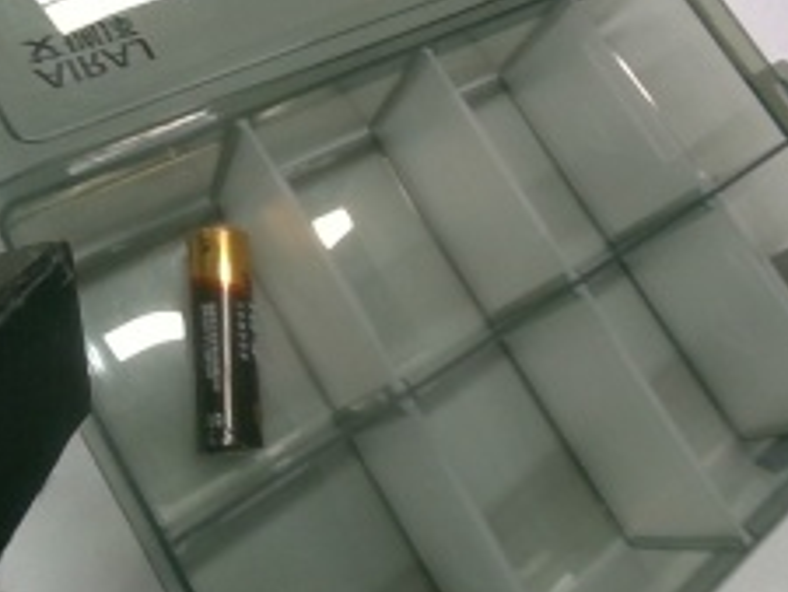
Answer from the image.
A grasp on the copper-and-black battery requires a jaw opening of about 13 millimetres.
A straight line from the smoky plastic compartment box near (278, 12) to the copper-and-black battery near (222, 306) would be 91 millimetres long.
